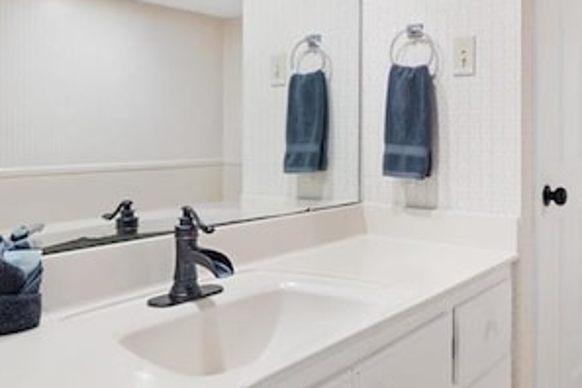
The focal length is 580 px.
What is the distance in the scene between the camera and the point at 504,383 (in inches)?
60.7

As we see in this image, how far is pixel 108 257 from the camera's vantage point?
1.28 meters

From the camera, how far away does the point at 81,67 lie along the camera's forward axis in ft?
4.24

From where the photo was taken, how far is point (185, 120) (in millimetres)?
1511

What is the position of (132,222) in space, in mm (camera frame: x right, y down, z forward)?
(-329, 56, 1371)

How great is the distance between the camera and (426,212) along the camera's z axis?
5.74ft

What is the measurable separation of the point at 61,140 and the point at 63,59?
0.52ft

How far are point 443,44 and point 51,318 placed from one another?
1214 mm

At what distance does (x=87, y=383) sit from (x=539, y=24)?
1.46m

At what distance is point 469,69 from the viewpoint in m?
1.63

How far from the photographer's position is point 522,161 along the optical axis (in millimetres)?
1554

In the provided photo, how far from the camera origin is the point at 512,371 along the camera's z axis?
62.6 inches

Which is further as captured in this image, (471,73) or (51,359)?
(471,73)

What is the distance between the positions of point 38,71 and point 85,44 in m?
0.12

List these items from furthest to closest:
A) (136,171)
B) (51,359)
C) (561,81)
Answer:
(561,81)
(136,171)
(51,359)

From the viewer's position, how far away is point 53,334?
1.08m

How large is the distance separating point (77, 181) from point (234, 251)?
0.41 meters

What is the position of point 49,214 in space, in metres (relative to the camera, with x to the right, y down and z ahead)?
(-0.45, 0.03, 1.27)

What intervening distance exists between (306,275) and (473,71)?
2.49ft

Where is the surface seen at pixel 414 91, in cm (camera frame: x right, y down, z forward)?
(37, -31, 169)

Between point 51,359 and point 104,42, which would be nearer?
point 51,359

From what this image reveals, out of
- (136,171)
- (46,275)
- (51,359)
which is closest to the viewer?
(51,359)

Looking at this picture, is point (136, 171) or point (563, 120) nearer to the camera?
point (136, 171)
